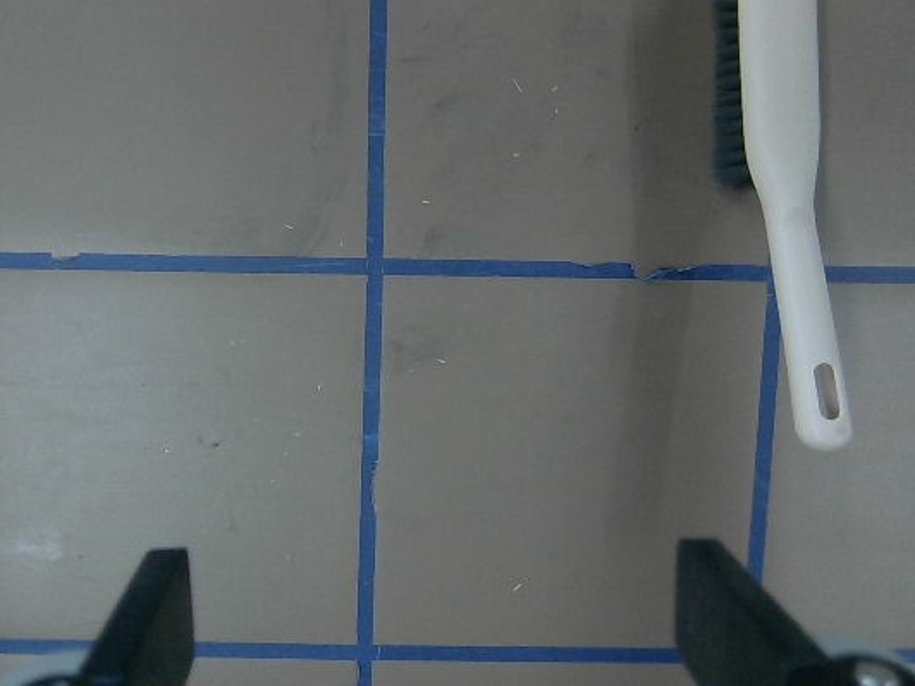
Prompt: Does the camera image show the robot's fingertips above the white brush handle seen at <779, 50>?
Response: No

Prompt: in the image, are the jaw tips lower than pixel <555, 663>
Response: No

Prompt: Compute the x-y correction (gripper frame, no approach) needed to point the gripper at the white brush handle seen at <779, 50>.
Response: Right by 19.7 cm; up by 14.7 cm

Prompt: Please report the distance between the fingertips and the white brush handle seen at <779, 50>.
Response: Roughly 36.3 cm

